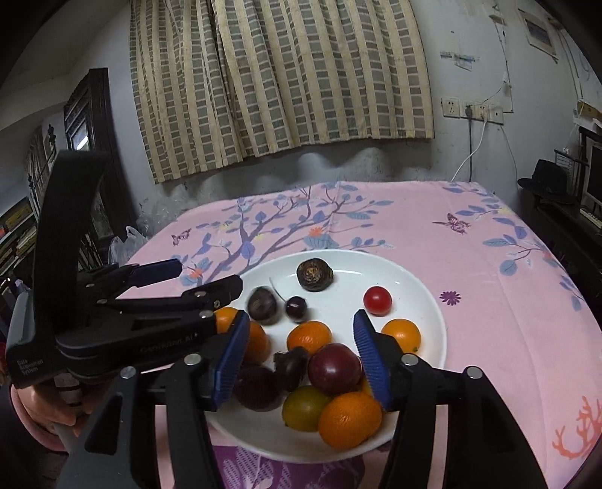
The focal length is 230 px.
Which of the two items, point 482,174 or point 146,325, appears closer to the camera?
point 146,325

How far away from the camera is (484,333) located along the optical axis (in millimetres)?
176

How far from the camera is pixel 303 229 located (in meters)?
0.428

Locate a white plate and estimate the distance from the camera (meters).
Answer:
(425, 297), 0.211 meters

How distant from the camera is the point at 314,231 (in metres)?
0.416

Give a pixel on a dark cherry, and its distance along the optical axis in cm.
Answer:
(296, 309), 24.2 cm

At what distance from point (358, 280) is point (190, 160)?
1.105 metres

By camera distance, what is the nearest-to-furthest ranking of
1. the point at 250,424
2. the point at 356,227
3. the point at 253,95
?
the point at 250,424, the point at 356,227, the point at 253,95

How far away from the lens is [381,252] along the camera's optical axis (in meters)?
0.333

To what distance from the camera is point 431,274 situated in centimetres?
27.2

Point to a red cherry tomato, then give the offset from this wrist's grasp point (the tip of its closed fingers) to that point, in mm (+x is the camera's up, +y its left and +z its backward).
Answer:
[377, 300], offset (-9, -77, -100)

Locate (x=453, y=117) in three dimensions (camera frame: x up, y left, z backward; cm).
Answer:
(60.1, -65.4, -70.9)

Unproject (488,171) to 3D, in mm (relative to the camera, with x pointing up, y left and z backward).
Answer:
(395, -863, -764)

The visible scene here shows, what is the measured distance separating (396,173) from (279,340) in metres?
0.937

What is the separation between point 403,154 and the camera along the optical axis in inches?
34.13

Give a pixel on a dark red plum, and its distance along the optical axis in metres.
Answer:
(335, 368), 0.138 metres

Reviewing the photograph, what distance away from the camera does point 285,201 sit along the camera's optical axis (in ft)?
1.849

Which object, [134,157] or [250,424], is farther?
[134,157]

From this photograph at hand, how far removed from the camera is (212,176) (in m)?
1.100

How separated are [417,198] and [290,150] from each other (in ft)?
2.245

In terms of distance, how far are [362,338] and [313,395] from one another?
0.078m
